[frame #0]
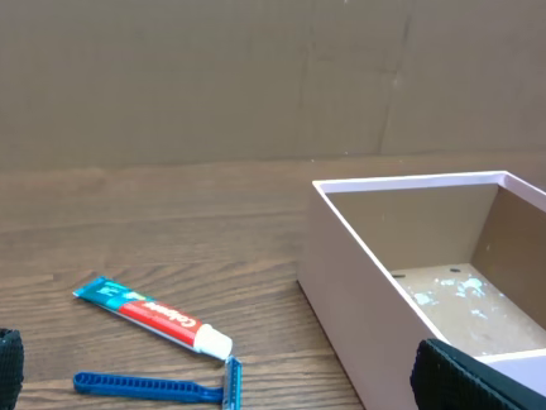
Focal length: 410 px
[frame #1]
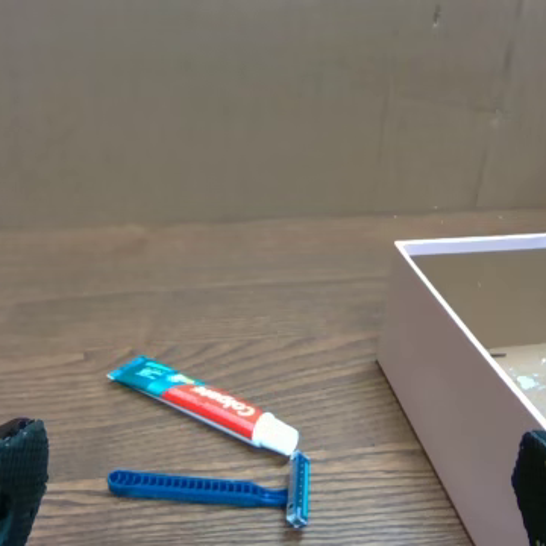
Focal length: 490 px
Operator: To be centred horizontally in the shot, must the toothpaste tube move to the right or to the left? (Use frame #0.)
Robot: right
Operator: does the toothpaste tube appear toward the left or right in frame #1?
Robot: left
